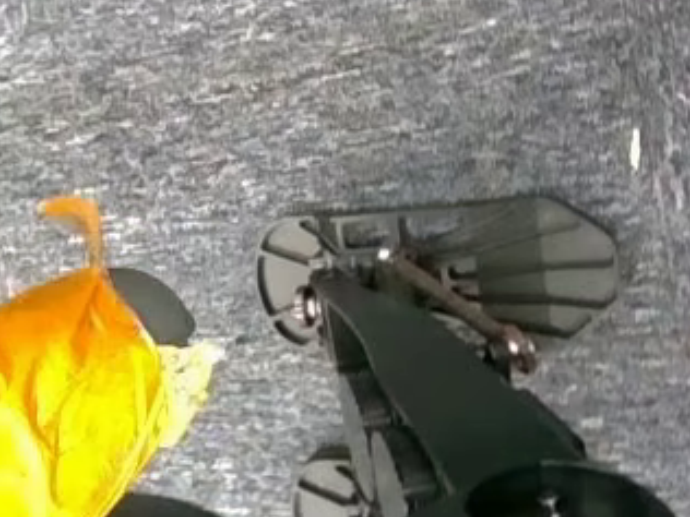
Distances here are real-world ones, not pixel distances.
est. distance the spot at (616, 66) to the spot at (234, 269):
304 mm
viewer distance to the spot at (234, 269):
725 mm
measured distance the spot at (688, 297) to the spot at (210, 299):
332 mm
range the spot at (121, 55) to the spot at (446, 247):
284 mm
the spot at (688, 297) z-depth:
650 mm
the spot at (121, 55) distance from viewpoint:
703 mm
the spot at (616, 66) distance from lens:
620 mm
